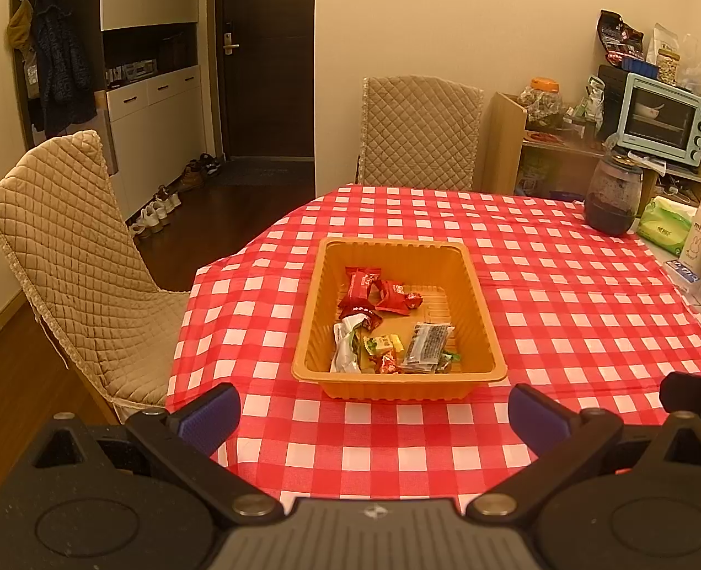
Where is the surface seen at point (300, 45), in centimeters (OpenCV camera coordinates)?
(-41.6, -187.3, 281.8)

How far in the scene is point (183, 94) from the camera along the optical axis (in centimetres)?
268.8

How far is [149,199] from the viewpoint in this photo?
98.30 inches

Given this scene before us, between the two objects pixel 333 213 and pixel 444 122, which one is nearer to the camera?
pixel 333 213

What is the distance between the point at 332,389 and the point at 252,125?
3.307 meters

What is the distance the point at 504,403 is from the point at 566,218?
594 millimetres

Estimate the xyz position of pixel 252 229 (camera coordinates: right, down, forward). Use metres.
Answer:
(-0.581, -0.330, 2.378)

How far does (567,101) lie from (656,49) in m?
0.483

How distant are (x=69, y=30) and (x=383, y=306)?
2.262 m

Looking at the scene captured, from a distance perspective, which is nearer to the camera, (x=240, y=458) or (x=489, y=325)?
(x=240, y=458)

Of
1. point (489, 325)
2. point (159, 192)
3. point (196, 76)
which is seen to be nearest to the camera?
point (489, 325)

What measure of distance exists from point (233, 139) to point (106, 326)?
111.93 inches

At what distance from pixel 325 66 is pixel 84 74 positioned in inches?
53.95

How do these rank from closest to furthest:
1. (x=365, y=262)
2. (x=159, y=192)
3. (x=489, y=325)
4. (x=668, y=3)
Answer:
1. (x=489, y=325)
2. (x=365, y=262)
3. (x=668, y=3)
4. (x=159, y=192)

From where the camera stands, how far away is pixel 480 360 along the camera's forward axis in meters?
0.435

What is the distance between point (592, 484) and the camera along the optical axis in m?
0.058

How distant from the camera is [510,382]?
1.504ft

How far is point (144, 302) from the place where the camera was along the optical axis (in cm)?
107.9

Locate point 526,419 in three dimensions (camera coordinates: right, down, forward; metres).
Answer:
(0.055, 0.043, 0.117)

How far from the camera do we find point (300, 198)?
271.9 centimetres

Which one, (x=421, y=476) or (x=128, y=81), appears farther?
(x=128, y=81)

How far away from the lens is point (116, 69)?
2.022 meters

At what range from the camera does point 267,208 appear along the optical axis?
260.9cm
